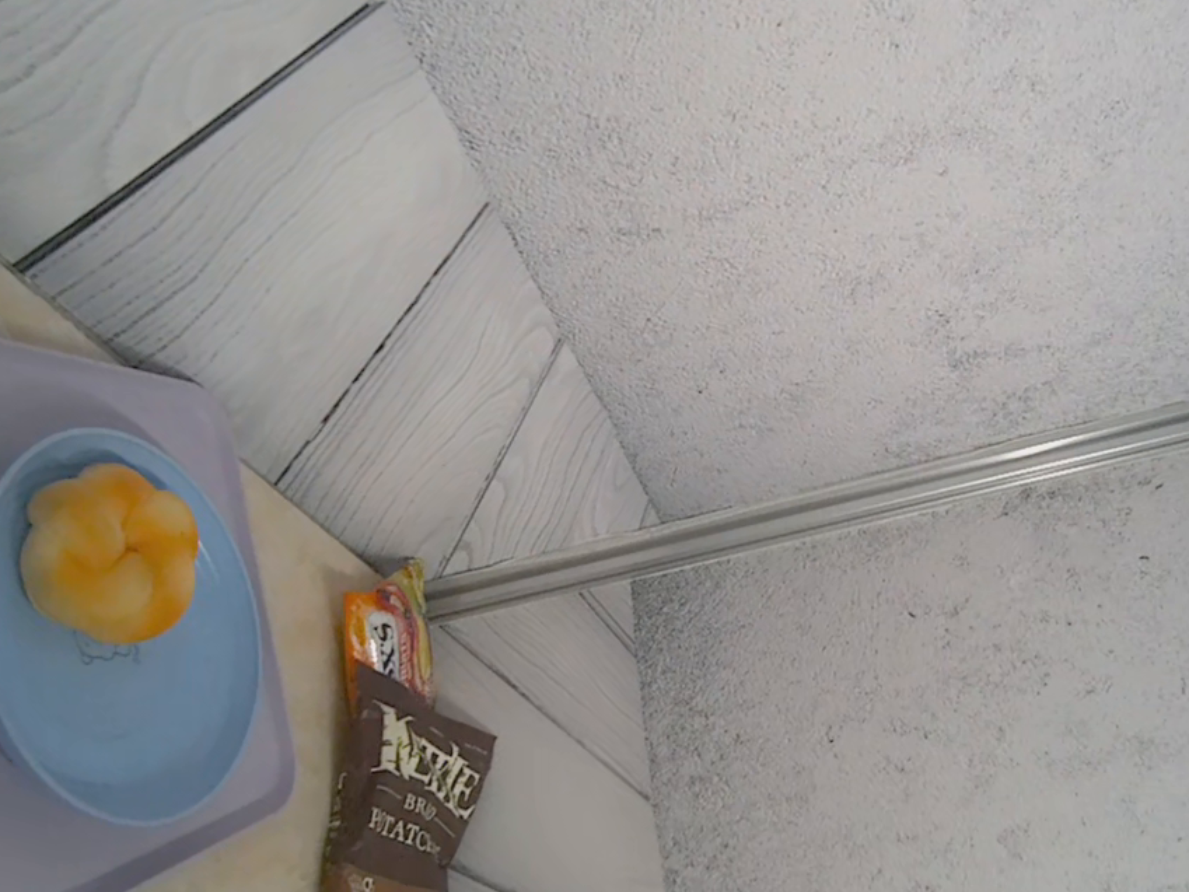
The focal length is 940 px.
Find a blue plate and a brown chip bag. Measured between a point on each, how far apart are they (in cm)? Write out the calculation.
Blue plate: pixel (119, 723), depth: about 49.1 cm
Brown chip bag: pixel (399, 798), depth: about 67.8 cm
Gap across the image: about 12.5 cm
Depth gap = 67.8 - 49.1 = 18.7 cm
Total distance = sqrt(gap across the image^2 + depth gap^2) = sqrt(12.5^2 + 18.7^2) = 22.5 cm
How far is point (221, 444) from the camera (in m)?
0.614
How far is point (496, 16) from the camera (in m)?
0.544
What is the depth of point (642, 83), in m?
0.587
